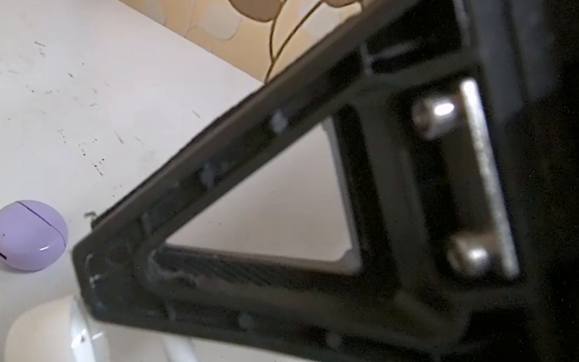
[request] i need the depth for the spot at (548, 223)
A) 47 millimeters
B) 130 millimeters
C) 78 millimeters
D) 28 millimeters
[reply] C) 78 millimeters
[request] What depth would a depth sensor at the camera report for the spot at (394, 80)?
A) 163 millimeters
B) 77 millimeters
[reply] B) 77 millimeters
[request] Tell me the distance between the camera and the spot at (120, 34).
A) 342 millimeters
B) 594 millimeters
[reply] B) 594 millimeters
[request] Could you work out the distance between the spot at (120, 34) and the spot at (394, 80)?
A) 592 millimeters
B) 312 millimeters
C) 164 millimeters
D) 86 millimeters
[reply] A) 592 millimeters
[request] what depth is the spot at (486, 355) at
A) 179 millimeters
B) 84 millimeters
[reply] B) 84 millimeters
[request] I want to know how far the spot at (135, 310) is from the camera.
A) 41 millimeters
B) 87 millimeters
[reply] B) 87 millimeters
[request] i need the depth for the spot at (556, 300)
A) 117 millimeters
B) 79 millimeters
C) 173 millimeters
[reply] B) 79 millimeters
